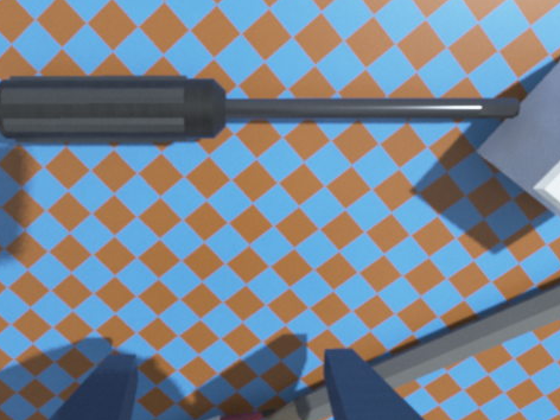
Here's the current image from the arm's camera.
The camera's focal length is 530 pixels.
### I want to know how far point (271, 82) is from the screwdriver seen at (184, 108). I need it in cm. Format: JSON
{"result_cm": 2.7}

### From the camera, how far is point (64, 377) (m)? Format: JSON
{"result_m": 0.172}

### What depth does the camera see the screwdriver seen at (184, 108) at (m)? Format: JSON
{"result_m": 0.126}

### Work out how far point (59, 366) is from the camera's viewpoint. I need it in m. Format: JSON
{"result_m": 0.171}

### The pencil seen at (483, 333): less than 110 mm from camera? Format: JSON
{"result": false}

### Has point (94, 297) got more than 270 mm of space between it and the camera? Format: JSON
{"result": false}

